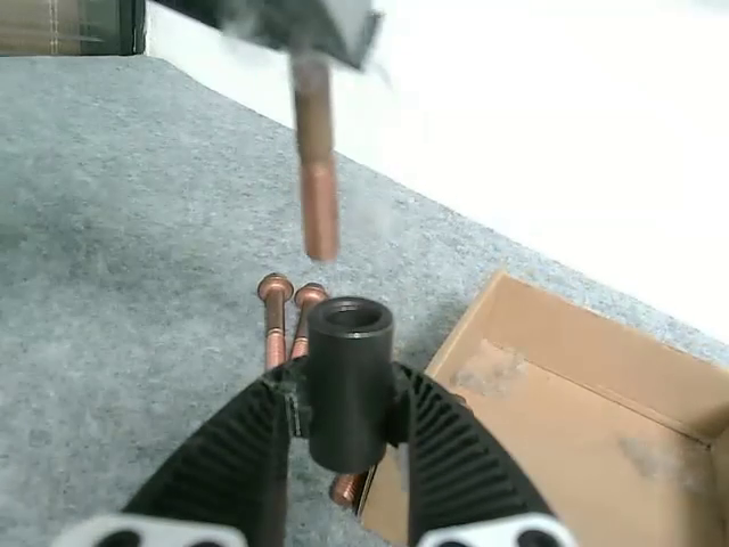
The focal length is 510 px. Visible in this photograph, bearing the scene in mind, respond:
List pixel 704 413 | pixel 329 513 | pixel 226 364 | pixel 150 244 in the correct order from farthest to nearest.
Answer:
pixel 150 244, pixel 704 413, pixel 226 364, pixel 329 513

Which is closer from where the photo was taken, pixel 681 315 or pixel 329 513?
pixel 329 513

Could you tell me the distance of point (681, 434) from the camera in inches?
11.65

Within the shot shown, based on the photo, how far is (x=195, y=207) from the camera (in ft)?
1.268

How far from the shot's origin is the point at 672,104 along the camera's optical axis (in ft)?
1.231

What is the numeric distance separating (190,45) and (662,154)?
556 millimetres

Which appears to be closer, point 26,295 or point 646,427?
point 26,295

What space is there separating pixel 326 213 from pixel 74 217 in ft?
0.874

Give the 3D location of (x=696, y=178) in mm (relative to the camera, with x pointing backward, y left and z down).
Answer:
(-382, -236, -71)

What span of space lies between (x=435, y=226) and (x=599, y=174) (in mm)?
141

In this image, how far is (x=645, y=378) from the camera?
11.86 inches

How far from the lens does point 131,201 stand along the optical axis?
37.2 cm

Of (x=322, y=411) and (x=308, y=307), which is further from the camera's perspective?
(x=308, y=307)

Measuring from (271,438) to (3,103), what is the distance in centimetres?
51.1

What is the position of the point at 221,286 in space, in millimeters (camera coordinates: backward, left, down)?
(-313, 95, 8)

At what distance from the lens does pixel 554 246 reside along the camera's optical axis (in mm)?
461

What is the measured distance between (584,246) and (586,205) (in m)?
0.036

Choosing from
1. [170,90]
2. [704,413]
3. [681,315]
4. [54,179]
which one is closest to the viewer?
[704,413]

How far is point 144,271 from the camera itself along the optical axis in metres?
0.306

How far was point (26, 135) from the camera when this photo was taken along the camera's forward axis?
16.34 inches

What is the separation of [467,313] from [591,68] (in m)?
0.257

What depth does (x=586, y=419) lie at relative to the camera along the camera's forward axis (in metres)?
0.289

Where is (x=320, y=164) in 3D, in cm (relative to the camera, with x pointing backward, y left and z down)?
(-13.8, 1.5, -2.9)
